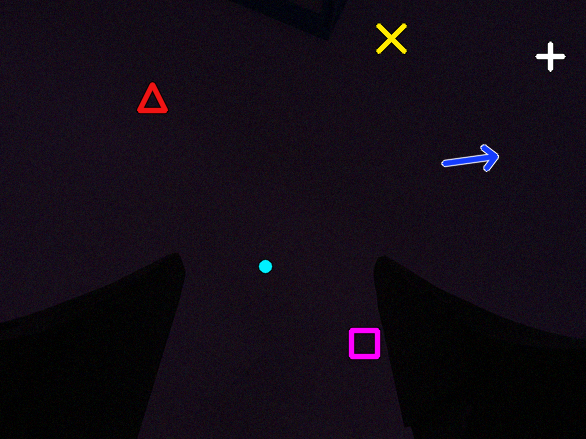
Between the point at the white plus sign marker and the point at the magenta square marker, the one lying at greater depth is the point at the white plus sign marker.
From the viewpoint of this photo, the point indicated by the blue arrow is 0.325 m away.
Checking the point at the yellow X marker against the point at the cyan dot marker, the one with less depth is the point at the cyan dot marker.
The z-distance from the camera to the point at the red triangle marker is 0.329 m.
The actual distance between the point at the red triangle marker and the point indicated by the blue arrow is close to 0.320 m.
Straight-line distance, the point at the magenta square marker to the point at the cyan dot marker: 0.102 m.
